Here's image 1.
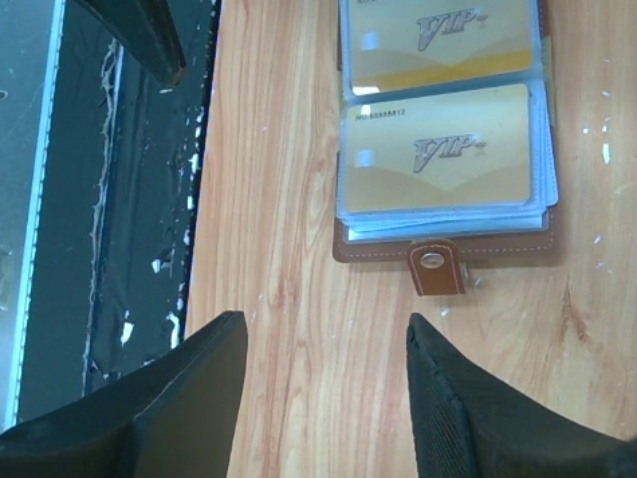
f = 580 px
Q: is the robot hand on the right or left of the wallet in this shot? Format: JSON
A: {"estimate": "left"}
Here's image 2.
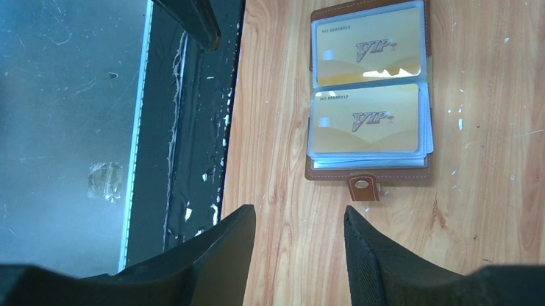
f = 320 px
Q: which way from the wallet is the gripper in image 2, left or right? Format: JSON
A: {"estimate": "left"}
